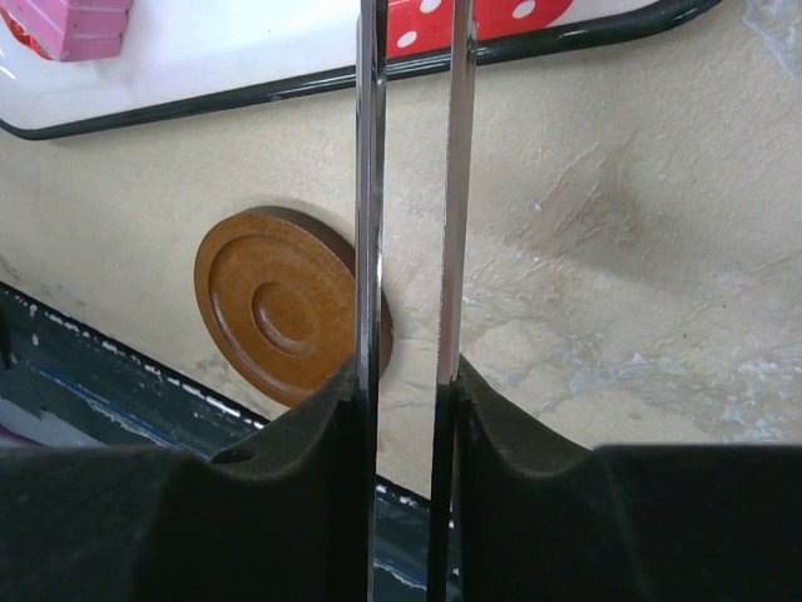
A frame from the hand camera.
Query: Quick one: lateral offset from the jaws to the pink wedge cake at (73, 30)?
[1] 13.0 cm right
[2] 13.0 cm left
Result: 2
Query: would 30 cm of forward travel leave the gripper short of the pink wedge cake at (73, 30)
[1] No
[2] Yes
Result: 1
